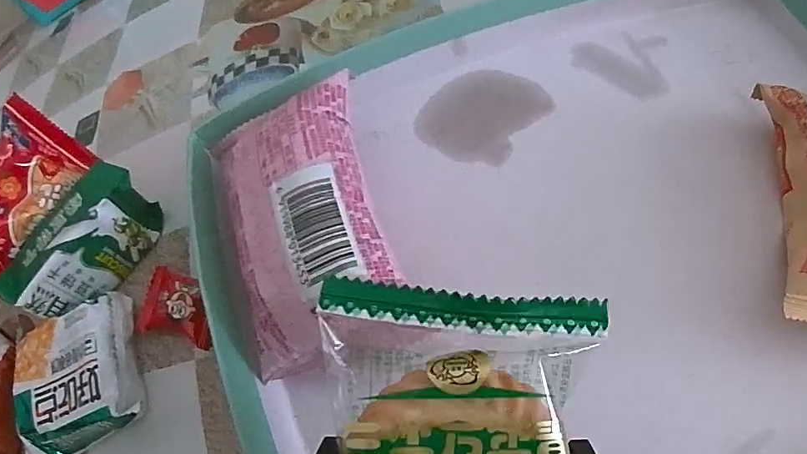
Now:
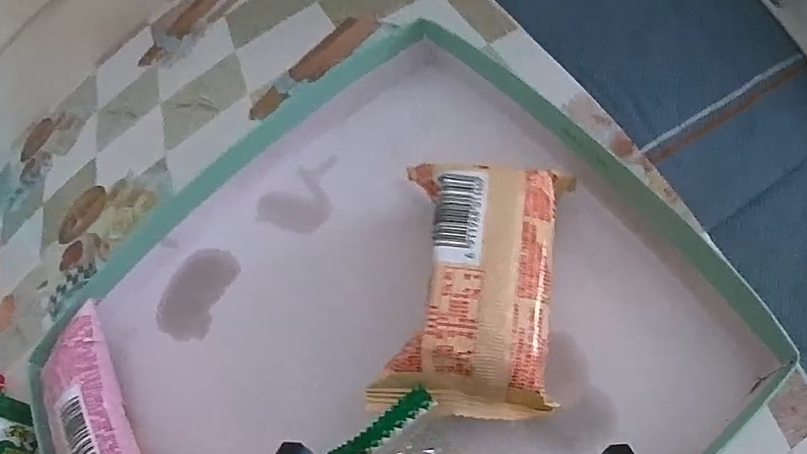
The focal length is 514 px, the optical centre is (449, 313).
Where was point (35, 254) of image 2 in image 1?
[189, 30]
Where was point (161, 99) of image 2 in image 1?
out of view
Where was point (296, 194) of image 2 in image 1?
[622, 56]
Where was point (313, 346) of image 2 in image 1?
[654, 214]
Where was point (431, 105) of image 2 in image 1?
[753, 34]
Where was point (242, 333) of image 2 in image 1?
[557, 174]
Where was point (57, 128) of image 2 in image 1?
out of view
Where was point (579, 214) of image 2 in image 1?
out of view
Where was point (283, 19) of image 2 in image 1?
out of view
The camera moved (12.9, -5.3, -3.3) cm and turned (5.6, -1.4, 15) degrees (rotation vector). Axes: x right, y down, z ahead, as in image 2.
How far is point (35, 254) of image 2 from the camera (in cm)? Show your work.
In image 1: (189, 30)
Lens distortion: too large to triangulate
Estimated depth ≈ 29.1 cm
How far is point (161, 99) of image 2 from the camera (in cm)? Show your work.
In image 1: out of view, so can't triangulate
Estimated depth ≈ 30.6 cm
